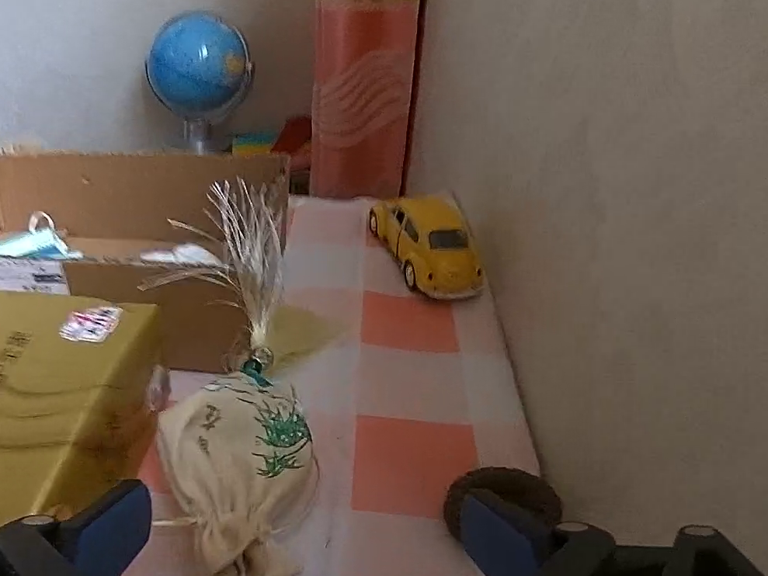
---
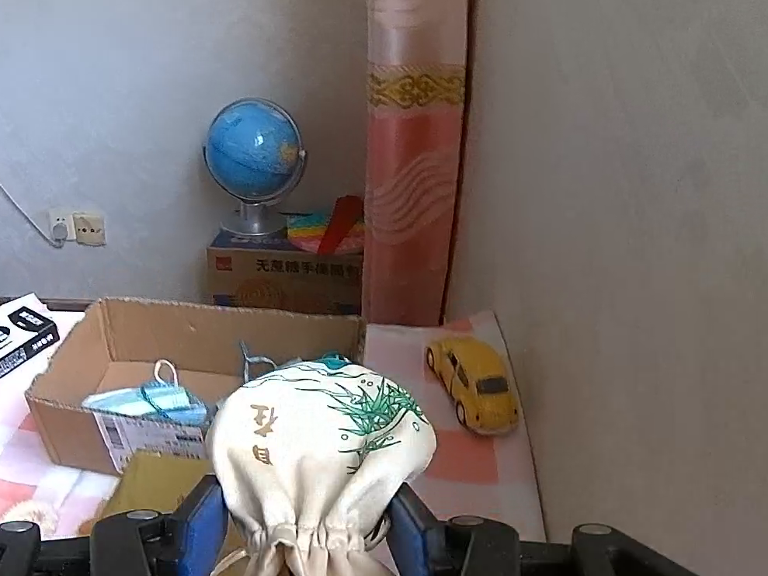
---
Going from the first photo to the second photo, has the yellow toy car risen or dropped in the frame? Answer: dropped
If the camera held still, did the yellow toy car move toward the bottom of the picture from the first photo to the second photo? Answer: yes
